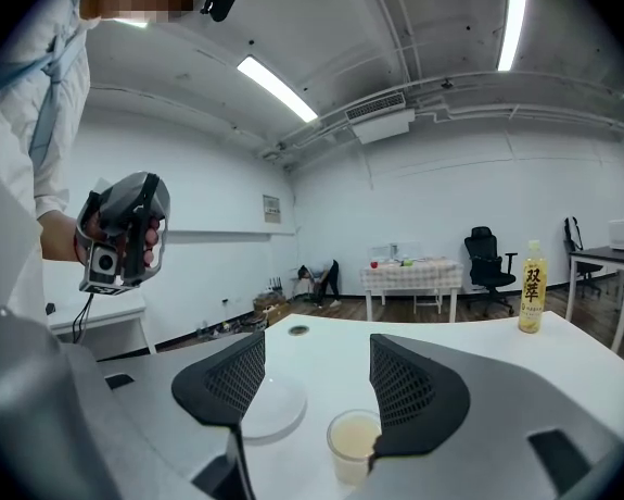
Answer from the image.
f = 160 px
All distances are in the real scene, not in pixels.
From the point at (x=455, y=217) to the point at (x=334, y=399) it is 2.89m.
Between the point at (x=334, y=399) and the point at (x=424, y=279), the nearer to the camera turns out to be the point at (x=334, y=399).
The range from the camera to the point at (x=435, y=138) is 2.03m.
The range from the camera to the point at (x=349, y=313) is 2.39m.
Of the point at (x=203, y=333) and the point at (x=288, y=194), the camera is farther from the point at (x=288, y=194).
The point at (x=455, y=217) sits 2.00m from the camera.
